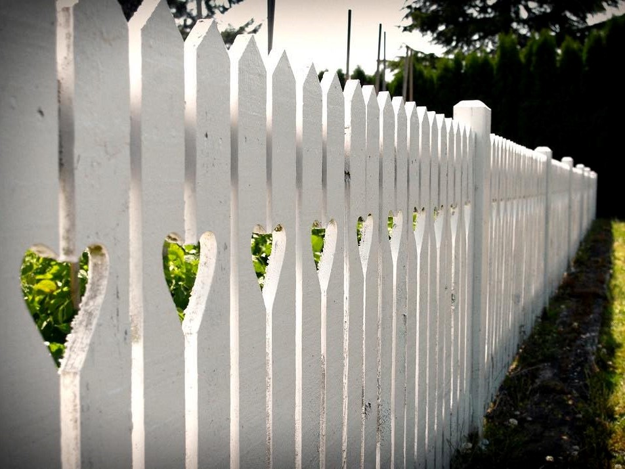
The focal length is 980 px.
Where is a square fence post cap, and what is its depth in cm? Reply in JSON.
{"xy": [471, 104], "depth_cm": 297.5}
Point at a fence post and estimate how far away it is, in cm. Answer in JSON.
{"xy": [480, 250], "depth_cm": 296.1}
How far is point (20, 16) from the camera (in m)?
1.32
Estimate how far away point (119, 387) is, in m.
1.43
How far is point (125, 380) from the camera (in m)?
1.43
